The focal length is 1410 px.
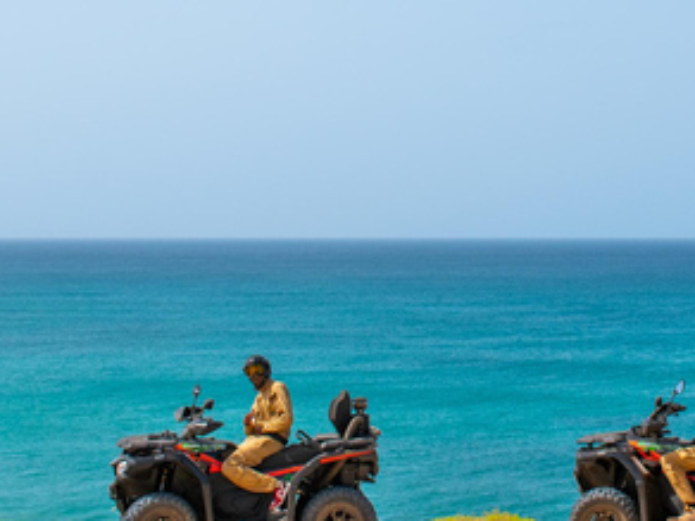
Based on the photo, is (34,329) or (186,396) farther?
(34,329)

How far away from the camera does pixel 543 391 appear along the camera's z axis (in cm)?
4778

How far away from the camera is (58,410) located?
43.5m

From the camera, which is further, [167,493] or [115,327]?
[115,327]

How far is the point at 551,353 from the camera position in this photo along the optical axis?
206 ft

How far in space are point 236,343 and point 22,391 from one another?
22.2 m

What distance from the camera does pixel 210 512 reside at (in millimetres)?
13185

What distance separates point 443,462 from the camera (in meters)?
32.9

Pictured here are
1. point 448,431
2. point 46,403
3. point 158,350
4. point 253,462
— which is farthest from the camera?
point 158,350

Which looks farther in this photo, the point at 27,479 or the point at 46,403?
the point at 46,403

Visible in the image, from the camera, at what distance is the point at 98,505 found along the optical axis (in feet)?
93.4

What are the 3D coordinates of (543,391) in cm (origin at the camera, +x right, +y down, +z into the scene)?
(668, 445, 4778)

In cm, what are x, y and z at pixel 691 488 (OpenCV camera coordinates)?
(322, 214, 1311)

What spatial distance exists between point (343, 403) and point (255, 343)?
189 feet

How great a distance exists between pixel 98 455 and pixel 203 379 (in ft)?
64.4

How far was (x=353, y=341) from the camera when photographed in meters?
70.6

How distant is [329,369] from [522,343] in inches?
557

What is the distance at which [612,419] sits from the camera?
40.1m

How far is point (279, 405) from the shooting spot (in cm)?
1330

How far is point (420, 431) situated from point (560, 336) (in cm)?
3572

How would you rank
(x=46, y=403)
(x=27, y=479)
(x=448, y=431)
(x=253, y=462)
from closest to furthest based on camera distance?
(x=253, y=462)
(x=27, y=479)
(x=448, y=431)
(x=46, y=403)

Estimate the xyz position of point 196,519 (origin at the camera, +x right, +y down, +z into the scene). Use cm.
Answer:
(-133, 233, 1317)

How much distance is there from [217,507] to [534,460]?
66.8 ft
